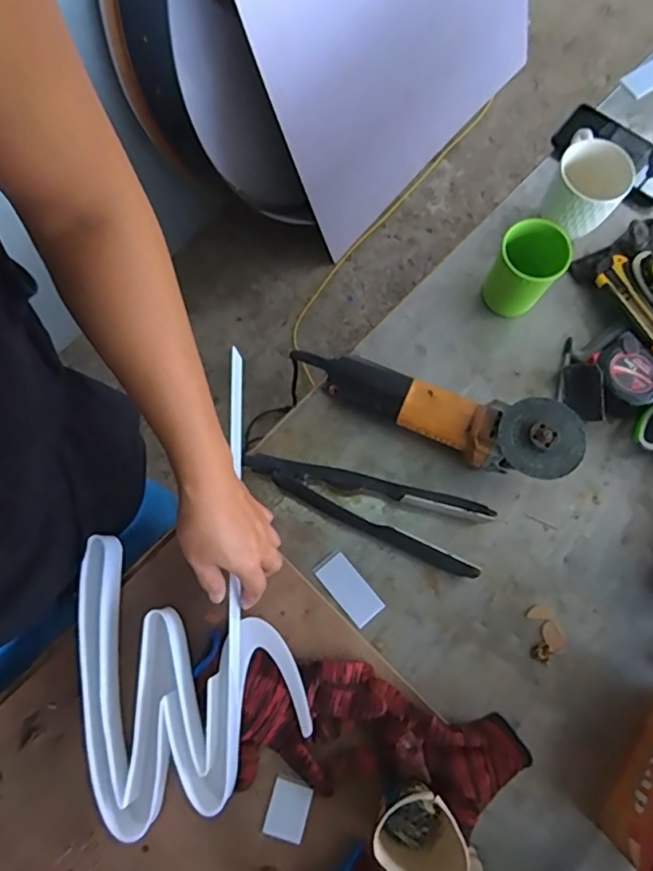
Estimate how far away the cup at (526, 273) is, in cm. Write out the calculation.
Edges: (561, 229), (486, 307)
True size ≈ 12.9 cm
Size in pixels = √((561 - 486)² + (307 - 229)²) = 108 px
Focal length ≈ 560 px
Depth = focal length · true size / size in pixels = 560 · 12.9 / 108 = 66.9 cm
